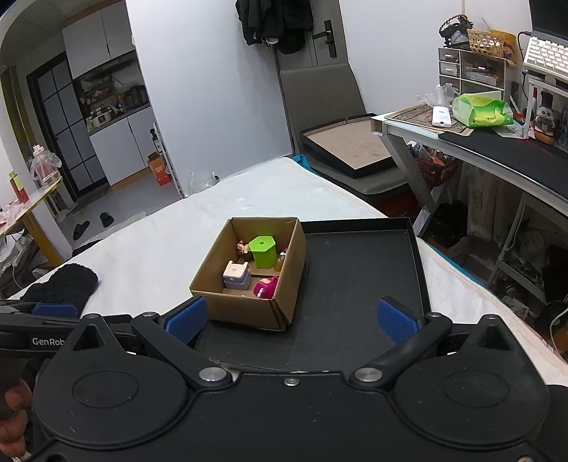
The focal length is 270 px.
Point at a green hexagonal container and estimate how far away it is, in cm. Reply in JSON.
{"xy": [263, 251], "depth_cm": 50.2}
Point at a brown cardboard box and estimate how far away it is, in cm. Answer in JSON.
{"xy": [245, 309], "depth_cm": 39.0}
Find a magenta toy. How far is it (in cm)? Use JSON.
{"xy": [265, 286], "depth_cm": 44.0}
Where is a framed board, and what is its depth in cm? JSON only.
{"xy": [351, 142], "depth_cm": 95.2}
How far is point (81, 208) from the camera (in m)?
2.298
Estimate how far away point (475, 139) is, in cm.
38.4
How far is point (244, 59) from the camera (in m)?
1.459
